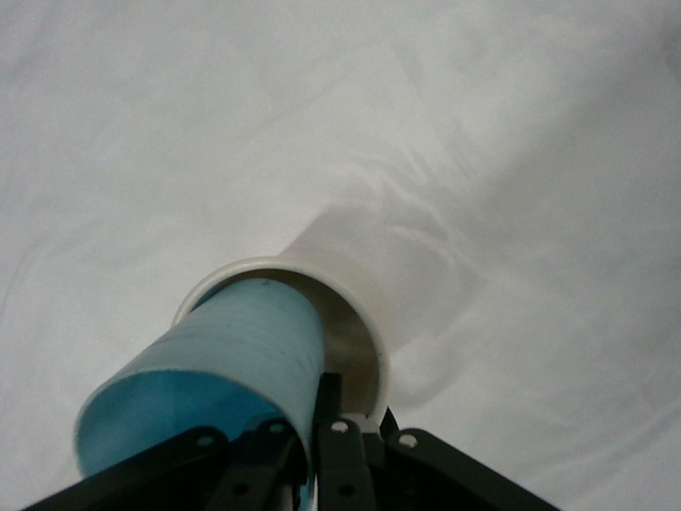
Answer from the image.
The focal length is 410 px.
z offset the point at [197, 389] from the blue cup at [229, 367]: 6.2 cm
